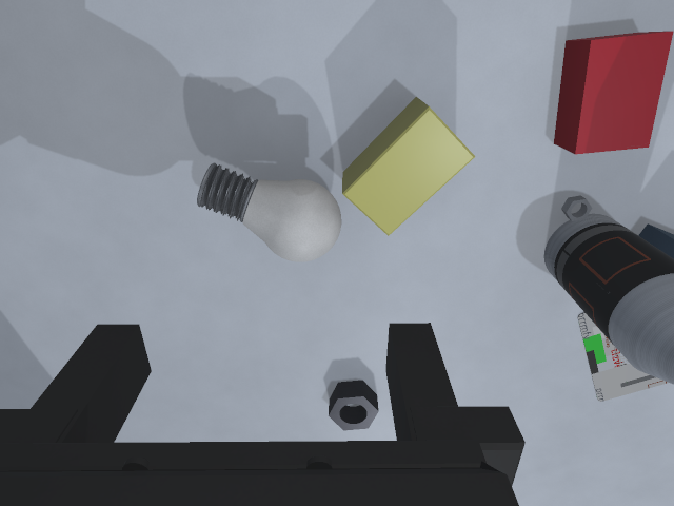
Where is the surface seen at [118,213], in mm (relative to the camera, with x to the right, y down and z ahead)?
(-135, -24, 266)

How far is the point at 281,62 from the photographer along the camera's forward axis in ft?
0.742

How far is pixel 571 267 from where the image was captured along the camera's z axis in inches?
9.43

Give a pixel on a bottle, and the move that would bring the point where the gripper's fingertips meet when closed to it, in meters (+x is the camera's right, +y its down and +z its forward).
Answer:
(619, 288), offset (0.154, -0.011, 0.075)

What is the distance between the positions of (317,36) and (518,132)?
0.121 m

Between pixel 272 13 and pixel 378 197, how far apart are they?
107mm

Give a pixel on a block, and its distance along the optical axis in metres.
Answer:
(404, 167), 0.207 metres

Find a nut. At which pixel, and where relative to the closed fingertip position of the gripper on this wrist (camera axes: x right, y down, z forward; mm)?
(350, 412), offset (31, 94, 199)

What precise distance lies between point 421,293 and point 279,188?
12.3 cm

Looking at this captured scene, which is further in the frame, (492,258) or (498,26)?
(492,258)

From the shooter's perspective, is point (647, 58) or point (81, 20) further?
point (81, 20)

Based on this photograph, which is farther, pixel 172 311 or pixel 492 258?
pixel 172 311

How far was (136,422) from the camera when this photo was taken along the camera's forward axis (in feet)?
1.131

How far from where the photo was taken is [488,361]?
310 mm

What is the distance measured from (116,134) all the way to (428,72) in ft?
0.581

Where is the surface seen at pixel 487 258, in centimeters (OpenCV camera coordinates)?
(9.6, 0.4, 27.4)

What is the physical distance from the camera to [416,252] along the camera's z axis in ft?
0.897

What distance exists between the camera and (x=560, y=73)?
226 mm

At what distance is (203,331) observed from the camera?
304mm

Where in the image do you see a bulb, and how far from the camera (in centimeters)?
(276, 211), 22.0 centimeters

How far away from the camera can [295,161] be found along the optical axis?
0.818ft
